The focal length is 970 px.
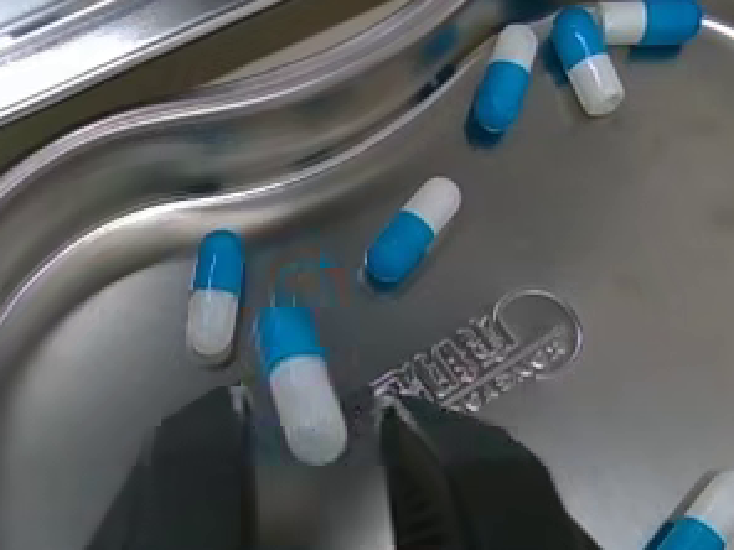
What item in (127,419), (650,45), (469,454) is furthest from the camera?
(650,45)

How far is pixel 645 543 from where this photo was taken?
0.498 ft

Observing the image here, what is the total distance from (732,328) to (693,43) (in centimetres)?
5.3

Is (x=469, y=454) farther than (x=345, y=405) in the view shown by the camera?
No

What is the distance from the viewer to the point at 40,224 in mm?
144

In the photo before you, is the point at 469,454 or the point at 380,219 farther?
the point at 380,219

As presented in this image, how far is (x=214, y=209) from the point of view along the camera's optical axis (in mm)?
160

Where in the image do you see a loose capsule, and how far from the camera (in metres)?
(296,377), 0.141 metres

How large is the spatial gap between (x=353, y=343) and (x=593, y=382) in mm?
39

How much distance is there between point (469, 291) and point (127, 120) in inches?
2.42

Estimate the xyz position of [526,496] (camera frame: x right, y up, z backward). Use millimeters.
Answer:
(12, -18, -77)

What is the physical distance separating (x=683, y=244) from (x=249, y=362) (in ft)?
0.249

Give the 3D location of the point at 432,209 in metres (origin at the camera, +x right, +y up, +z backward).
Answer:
(0.010, 0.010, -0.162)

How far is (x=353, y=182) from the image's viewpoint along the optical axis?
0.166 meters

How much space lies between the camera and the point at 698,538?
0.148m

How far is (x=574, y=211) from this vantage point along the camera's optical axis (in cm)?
17.0

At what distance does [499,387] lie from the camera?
0.158 metres

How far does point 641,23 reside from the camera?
0.178 meters
